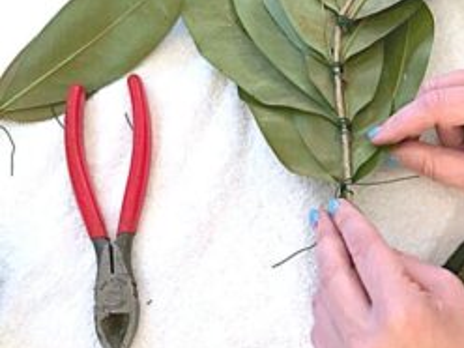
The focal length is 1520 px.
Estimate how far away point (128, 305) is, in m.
0.921
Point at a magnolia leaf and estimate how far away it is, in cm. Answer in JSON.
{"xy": [232, 38], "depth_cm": 104.0}
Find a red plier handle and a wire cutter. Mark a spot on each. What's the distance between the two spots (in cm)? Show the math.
Red plier handle: pixel (133, 171), depth: about 97.8 cm
Wire cutter: pixel (118, 247), depth: about 94.6 cm
Difference in the image plane: about 4.5 cm
Depth difference = 97.8 - 94.6 = 3.2 cm
Straight-line distance = sqrt(difference in the image plane^2 + depth difference^2) = sqrt(4.5^2 + 3.2^2) = 5.5 cm
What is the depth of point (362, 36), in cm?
104.3
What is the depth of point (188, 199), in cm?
98.0
